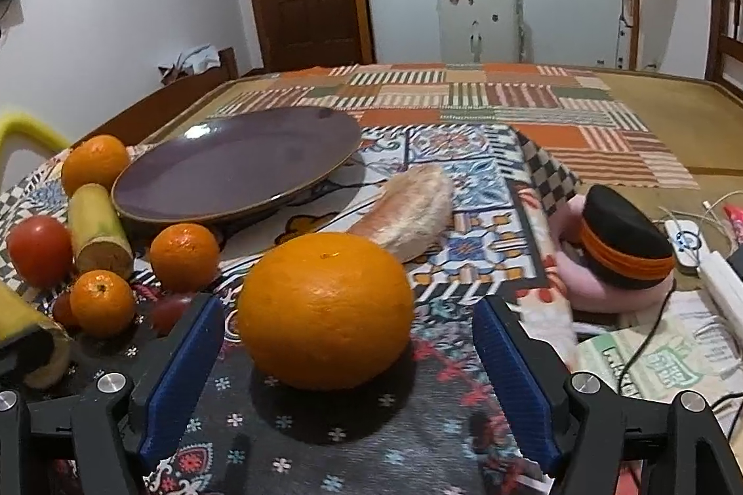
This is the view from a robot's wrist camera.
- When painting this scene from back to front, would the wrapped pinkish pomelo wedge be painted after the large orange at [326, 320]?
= no
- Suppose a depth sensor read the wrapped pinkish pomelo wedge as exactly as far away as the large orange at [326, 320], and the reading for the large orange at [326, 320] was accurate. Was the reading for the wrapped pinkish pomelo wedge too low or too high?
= too low
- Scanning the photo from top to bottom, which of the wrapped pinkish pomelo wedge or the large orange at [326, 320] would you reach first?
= the wrapped pinkish pomelo wedge
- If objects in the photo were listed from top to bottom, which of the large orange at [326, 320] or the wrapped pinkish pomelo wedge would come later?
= the large orange
